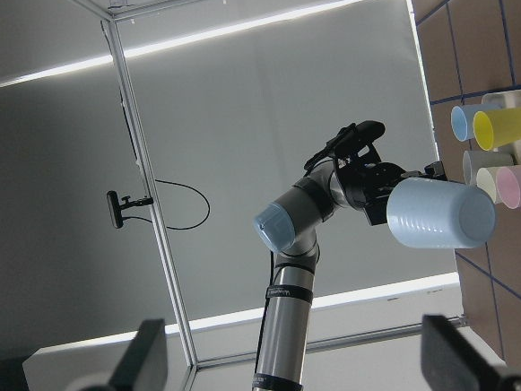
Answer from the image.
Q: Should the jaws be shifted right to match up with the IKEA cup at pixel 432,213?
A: yep
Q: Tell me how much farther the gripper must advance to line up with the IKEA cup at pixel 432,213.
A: 233 millimetres
